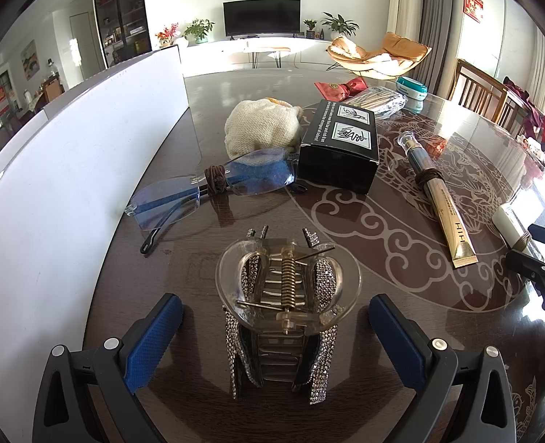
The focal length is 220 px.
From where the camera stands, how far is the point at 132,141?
15.5 centimetres

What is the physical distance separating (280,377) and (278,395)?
0.046 feet

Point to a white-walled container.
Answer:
[79,162]

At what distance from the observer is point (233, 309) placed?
2.69 inches

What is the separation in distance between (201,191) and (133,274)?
71 mm

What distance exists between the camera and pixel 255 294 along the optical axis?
7.3cm

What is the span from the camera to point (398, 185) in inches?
6.81

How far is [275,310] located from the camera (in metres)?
0.069

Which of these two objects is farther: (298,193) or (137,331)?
(298,193)

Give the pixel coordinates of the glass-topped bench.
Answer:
(406, 271)

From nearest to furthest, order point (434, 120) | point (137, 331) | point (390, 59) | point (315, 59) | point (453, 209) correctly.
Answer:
point (137, 331), point (453, 209), point (434, 120), point (390, 59), point (315, 59)

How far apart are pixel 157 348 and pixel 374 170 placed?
164mm

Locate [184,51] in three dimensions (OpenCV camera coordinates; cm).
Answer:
(-104.6, -205.9, 197.1)

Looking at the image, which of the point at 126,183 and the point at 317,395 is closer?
the point at 317,395

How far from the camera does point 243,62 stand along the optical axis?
6.979 feet

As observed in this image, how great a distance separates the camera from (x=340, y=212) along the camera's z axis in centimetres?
15.4

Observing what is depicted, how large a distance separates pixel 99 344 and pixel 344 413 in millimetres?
141

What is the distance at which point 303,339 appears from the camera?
0.073 meters

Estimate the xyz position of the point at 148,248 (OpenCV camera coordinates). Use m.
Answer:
(-0.083, 0.017, 0.133)
